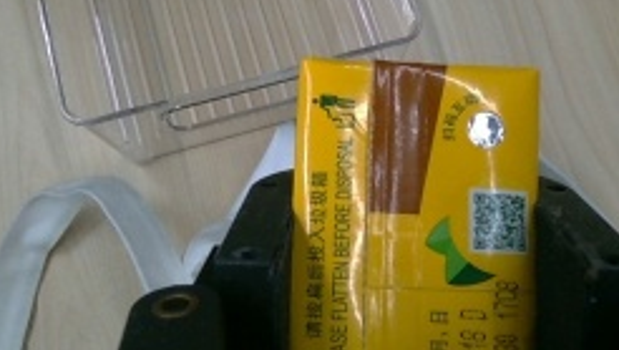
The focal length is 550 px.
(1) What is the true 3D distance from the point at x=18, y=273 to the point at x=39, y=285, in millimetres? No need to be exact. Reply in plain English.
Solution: Roughly 12 mm in a straight line.
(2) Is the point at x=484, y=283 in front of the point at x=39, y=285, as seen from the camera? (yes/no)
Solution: Yes.
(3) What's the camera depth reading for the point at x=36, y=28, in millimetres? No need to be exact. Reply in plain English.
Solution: Around 315 mm.
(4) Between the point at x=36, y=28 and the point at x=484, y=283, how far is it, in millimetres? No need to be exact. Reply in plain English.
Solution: Around 314 mm, point to point.
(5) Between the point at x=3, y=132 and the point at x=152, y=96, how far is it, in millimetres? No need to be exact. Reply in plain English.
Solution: It's about 79 mm.
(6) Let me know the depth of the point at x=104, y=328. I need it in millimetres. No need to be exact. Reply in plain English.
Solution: It's 283 mm away.
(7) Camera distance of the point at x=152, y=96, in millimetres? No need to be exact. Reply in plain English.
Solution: 307 mm.
